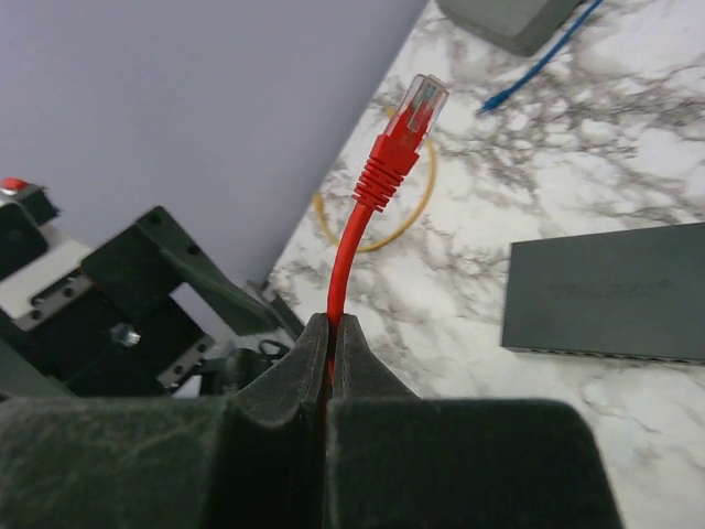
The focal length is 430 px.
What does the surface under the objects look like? It is a white surface with a grey marble pattern.
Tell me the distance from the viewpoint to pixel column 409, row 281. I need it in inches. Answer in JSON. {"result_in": 20.3}
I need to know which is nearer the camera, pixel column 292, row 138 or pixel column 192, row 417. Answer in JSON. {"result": "pixel column 192, row 417"}
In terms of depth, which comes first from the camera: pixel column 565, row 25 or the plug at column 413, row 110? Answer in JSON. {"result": "plug at column 413, row 110"}
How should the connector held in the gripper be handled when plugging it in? Line it up with the port and push it in gently until the clip clicks, without bending the cable sharply.
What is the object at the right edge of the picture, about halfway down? It is a flat, dark grey rectangular box that looks like a network device.
